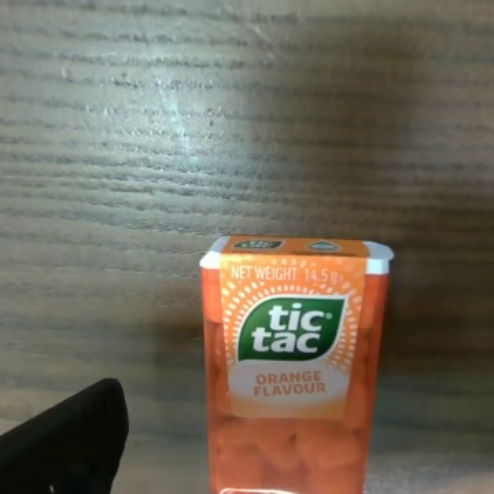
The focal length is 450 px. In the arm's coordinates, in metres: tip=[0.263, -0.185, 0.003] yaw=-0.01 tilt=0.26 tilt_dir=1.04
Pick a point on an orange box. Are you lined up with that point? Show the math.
Orange box: at (292, 288)
Spot straight below the gripper: (309, 412)
Offset right in the picture ≈ -0.003 m
Offset up in the picture ≈ 0.030 m
Picture right, in the arm's axes = (cos(yaw), sin(yaw)) = (cos(-0.01), sin(-0.01)) = (1.000, -0.010)
Picture up, in the arm's axes = (-sin(yaw), cos(yaw)) = (0.010, 1.000)
Move = offset right × picture right + offset up × picture up = -0.003 × (1.000, -0.010) + 0.030 × (0.010, 1.000) = (-0.003, 0.030) m
Goal = tip + move = (0.263, -0.185) + (-0.003, 0.030) = (0.260, -0.155) m
Distance to move = √((-0.003)² + 0.030²) = 0.030 m
Lined up (within 0.02 m)? 0.030 ≥ 0.02, so no
